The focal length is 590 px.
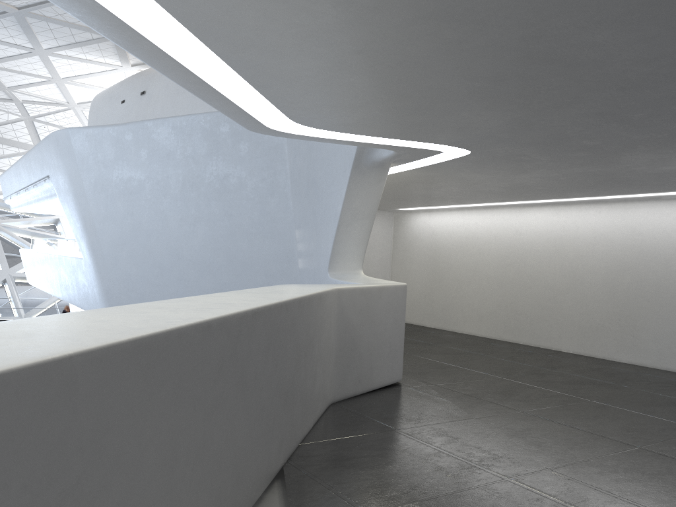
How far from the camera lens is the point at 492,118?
7038 mm

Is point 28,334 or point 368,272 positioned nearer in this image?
point 28,334

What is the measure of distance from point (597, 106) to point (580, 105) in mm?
187

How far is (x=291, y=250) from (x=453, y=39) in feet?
32.7

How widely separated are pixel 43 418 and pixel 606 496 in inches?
205

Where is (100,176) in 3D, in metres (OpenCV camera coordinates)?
(-7.23, -2.34, 17.79)

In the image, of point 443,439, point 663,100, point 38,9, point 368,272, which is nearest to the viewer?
point 663,100

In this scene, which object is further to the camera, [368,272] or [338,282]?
[368,272]

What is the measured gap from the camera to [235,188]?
49.5 feet

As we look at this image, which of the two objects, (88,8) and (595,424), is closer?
(88,8)

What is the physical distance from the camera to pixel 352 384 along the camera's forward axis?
888 centimetres

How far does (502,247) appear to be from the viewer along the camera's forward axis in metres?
16.9

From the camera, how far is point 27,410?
2.09 m

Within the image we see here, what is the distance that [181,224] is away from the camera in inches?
630

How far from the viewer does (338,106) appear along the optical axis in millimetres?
6479

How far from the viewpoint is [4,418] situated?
1.98 meters

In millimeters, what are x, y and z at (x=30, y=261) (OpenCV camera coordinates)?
(-15595, 384, 29646)

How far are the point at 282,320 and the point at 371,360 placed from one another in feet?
13.3

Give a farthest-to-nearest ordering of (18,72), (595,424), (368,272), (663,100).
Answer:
(18,72) > (368,272) > (595,424) > (663,100)

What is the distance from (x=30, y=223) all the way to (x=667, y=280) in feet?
141

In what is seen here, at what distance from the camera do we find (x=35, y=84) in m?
40.2

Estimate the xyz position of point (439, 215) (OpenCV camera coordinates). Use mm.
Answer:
(3311, -1232, 19002)

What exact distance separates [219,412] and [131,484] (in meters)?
1.16
